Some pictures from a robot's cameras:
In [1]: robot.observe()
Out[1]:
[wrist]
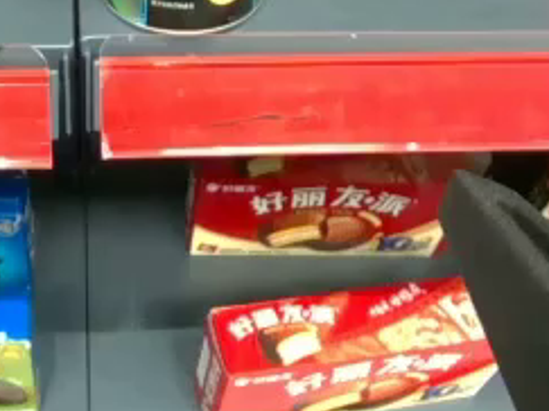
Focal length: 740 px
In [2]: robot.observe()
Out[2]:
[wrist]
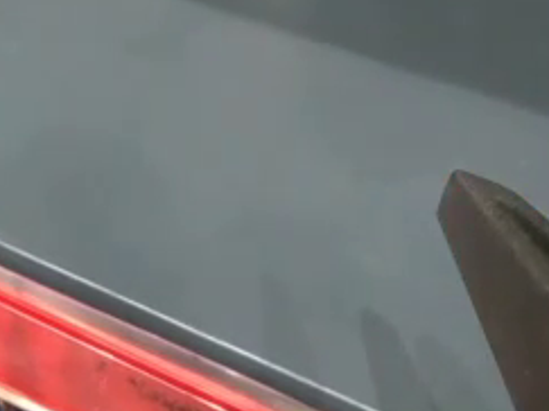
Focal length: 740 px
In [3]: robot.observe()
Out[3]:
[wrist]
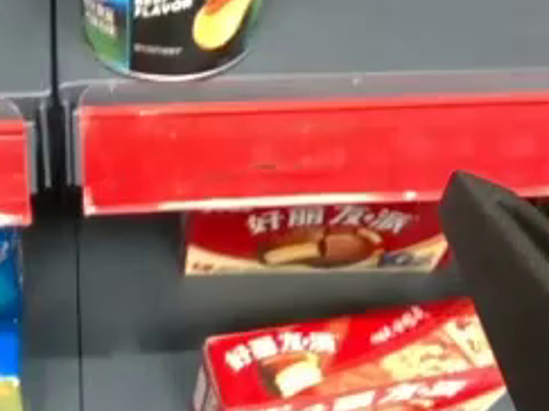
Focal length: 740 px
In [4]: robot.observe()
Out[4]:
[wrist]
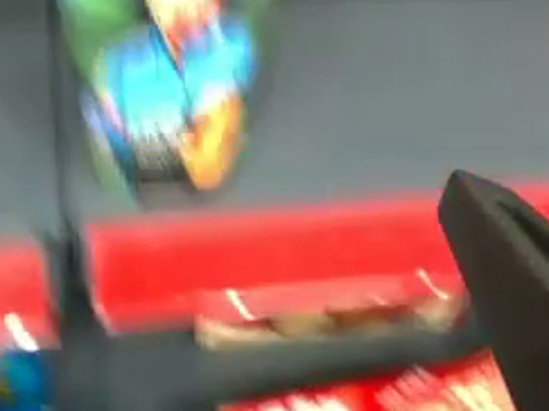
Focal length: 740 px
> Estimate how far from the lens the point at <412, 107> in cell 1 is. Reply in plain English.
It's roughly 335 mm from the lens.
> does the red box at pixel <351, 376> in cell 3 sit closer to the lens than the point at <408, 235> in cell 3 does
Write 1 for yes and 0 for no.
1
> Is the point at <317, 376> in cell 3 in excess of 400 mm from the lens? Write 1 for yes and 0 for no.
1
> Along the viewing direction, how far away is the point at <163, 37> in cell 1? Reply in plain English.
Close to 300 mm.
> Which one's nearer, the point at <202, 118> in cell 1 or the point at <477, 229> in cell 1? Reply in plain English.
The point at <477, 229> in cell 1 is nearer the lens.
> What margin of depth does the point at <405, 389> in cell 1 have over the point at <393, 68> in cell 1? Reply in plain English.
The gap is 329 mm.
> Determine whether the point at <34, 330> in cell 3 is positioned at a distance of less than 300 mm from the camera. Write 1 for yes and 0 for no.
0
